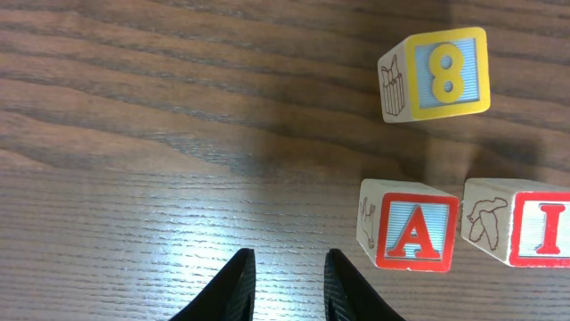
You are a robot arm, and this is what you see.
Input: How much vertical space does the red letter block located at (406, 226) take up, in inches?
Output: approximately 1.2 in
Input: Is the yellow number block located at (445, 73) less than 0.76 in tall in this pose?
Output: no
